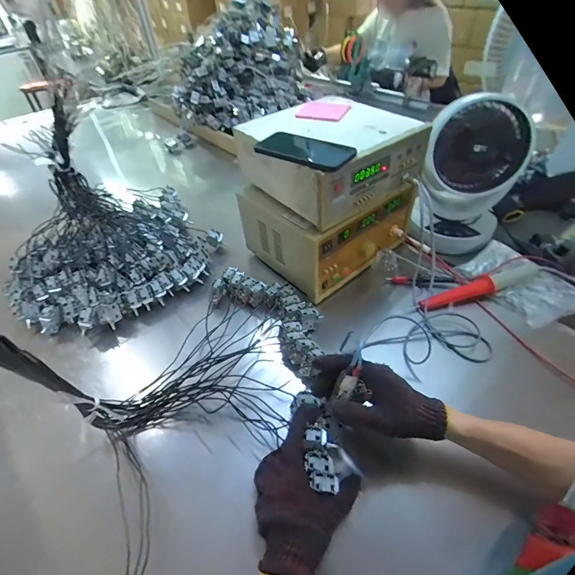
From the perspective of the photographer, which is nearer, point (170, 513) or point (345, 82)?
point (170, 513)

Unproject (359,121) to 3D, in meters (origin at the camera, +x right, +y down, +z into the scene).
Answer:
(0.135, -0.314, 0.633)

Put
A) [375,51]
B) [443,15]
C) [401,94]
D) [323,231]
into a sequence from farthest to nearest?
1. [375,51]
2. [401,94]
3. [443,15]
4. [323,231]

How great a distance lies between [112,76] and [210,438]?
222.3 centimetres

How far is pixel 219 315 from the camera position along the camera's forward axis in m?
0.70

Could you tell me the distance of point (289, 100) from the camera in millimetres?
1387

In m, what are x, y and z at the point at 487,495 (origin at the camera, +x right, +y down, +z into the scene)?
(0.289, 0.300, 0.483)

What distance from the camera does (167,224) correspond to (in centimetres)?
87.7

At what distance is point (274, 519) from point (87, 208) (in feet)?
2.70

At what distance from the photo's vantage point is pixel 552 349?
596mm

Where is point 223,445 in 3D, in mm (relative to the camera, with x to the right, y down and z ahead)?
(-101, 248, 527)

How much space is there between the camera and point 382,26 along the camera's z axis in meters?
1.60

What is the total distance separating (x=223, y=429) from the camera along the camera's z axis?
546 mm

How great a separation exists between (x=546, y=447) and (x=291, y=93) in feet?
4.78

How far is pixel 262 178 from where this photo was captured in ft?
2.18

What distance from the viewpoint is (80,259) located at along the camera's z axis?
2.591 ft

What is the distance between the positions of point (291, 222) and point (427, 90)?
1297mm

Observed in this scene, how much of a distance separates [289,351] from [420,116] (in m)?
1.30

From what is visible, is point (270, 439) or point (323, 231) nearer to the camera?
point (270, 439)

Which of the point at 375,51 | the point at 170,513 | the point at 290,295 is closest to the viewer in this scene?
the point at 170,513

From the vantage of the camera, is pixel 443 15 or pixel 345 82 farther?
pixel 345 82

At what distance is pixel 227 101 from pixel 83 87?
38.14 inches

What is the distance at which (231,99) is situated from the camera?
4.164ft
